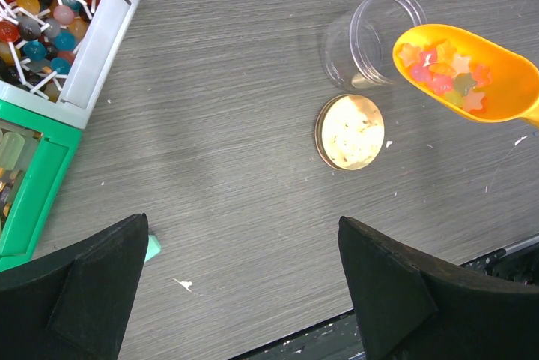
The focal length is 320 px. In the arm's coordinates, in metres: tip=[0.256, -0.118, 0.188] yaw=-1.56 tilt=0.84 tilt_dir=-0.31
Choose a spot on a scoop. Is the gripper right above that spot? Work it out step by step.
Scoop: at (519, 97)
Going straight down, the gripper lands at: (185, 186)
Offset right in the picture ≈ 0.252 m
Offset up in the picture ≈ 0.076 m
Picture right, in the arm's axes = (cos(yaw), sin(yaw)) = (cos(-1.56), sin(-1.56)) = (0.011, -1.000)
Picture up, in the arm's axes = (-sin(yaw), cos(yaw)) = (1.000, 0.011)
Move = offset right × picture right + offset up × picture up = 0.252 × (0.011, -1.000) + 0.076 × (1.000, 0.011) = (0.079, -0.251) m
Target = tip + move = (0.256, -0.118) + (0.079, -0.251) = (0.335, -0.369) m
Length of the move = √(0.079² + (-0.251)²) = 0.263 m
Lined up (within 0.02 m)? 0.263 ≥ 0.02, so no
